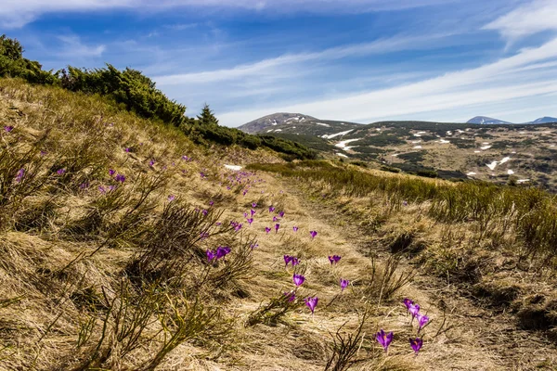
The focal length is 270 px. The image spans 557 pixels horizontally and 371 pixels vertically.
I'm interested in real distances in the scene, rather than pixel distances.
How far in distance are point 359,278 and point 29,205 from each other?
10.2ft

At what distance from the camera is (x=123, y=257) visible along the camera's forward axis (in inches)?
82.8

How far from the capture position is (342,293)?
261cm

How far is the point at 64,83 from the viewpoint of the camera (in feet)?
44.3

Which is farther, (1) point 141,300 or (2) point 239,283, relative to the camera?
(2) point 239,283

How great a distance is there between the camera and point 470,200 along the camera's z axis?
16.8 feet

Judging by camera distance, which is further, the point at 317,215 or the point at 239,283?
the point at 317,215

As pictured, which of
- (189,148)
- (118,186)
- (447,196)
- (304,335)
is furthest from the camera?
(189,148)

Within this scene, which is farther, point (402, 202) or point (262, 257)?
point (402, 202)

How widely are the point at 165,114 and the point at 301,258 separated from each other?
11.9 meters

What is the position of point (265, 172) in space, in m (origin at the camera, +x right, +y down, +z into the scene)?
(-0.89, -0.83, 17.89)

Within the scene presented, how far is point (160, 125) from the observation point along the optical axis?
9945 mm

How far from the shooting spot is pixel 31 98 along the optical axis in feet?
19.2

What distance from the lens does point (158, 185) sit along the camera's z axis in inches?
146

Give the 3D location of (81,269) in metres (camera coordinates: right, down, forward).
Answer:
(-1.27, 0.54, 1.74)

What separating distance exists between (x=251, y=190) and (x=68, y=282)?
6.47 metres

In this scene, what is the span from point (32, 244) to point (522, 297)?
13.0 ft

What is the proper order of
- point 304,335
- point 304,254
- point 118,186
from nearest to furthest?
point 304,335 → point 118,186 → point 304,254

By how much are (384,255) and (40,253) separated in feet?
13.1

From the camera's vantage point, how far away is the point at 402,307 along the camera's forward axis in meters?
2.40

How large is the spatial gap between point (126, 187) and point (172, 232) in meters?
1.72

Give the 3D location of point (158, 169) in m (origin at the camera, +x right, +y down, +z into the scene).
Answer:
(-2.60, -0.35, 5.82)

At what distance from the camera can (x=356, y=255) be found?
3.87m
